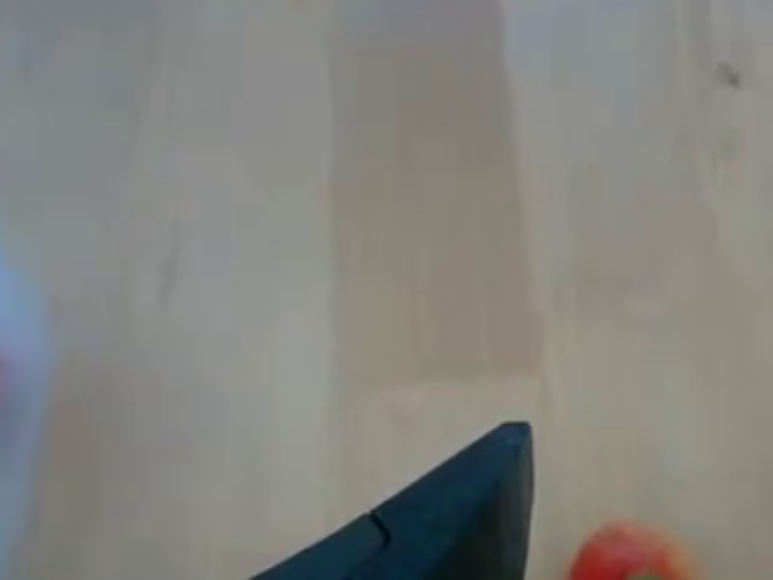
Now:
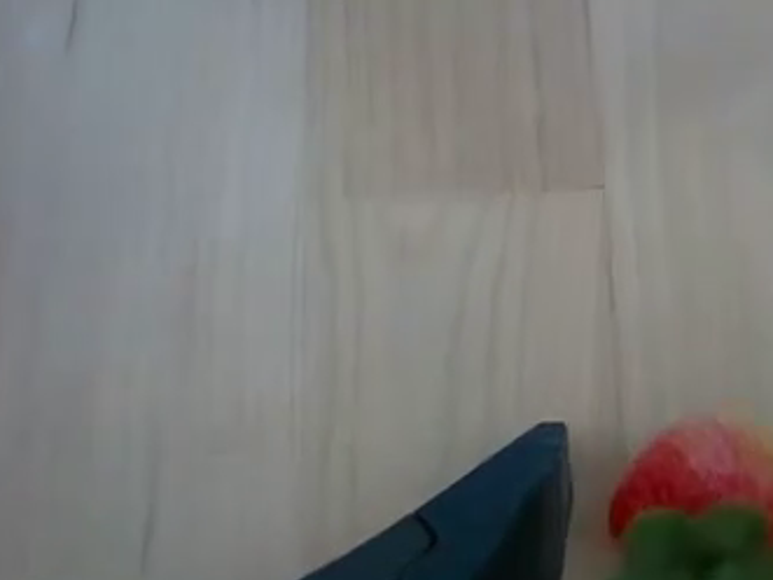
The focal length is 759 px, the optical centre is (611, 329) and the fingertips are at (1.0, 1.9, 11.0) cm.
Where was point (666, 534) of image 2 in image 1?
out of view
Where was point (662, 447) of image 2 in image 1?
[589, 550]
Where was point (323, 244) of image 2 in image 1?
[346, 422]
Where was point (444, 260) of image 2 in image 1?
[432, 429]
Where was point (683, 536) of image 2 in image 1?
out of view
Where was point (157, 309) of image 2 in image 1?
[232, 473]
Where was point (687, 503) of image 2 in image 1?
out of view
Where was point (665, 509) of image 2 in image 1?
out of view
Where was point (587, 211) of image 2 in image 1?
[532, 391]
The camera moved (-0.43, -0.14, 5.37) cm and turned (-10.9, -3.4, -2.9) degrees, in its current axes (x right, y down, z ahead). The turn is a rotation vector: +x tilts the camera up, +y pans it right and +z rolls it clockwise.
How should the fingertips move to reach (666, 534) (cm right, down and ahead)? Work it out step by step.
In image 1: out of view, so can't triangulate
Depth by eye: about 9.7 cm
Right of the camera = (x - centre x) * depth / focal length = (666 - 611) * 9.7 / 759 = 0.7 cm
Down from the camera = (y - centre y) * depth / focal length = (534 - 329) * 9.7 / 759 = 2.6 cm
From the fingertips = (right, down, depth) - fingertips = (0.7, 2.6, 9.7) - (1.0, 1.9, 11.0) = (-0.3, 0.7, -1.3) cm
Is that point where the fingertips would close? yes
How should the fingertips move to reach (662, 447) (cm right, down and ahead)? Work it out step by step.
In image 1: (589, 550)
Lens distortion: small
Without the rotation = (589, 550) rotated by (10.9, 3.4, 2.9) degrees = (627, 400)
Shift in y = 400 - 447 = -47 px
Pixels from centre = 400 - 329 = 71 px
Depth = (focal length * move down - pixels from centre * move ahead) / shift = (759 * (-0.14) - 71 * 5.37) / (-47) = (-106.26 - 381.27) / (-47) = -487.53 / (-47) = 10.4 cm
Right of the camera = (x - centre x) * depth / focal length = (662 - 611) * 10.4 / 759 = 0.7 cm
Down from the camera = (y - centre y) * depth / focal length = (447 - 329) * 10.4 / 759 = 1.6 cm
From the fingertips = (right, down, depth) - fingertips = (0.7, 1.6, 10.4) - (1.0, 1.9, 11.0) = (-0.3, -0.3, -0.6) cm
Is that point where the fingertips would close? yes
